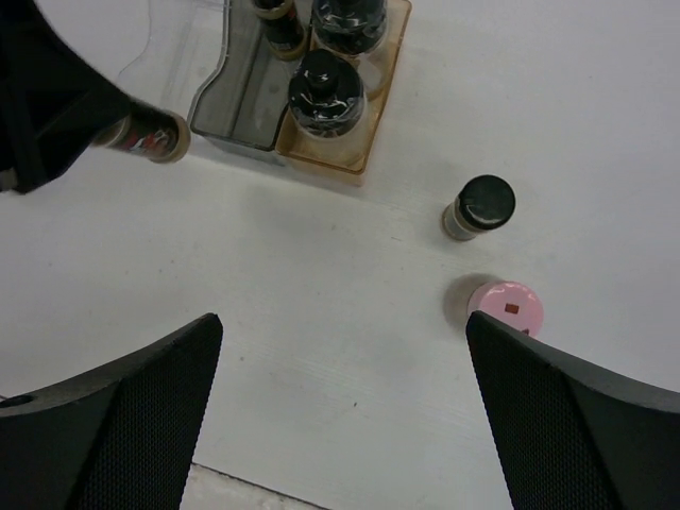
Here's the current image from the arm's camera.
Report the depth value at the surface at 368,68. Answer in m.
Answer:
0.363 metres
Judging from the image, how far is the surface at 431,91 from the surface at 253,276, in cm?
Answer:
25.9 centimetres
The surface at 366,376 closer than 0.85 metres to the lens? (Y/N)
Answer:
Y
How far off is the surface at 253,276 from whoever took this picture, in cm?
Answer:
42.3 centimetres
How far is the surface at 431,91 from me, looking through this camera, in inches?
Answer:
16.5 inches
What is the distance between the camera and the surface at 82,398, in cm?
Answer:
7.4 centimetres
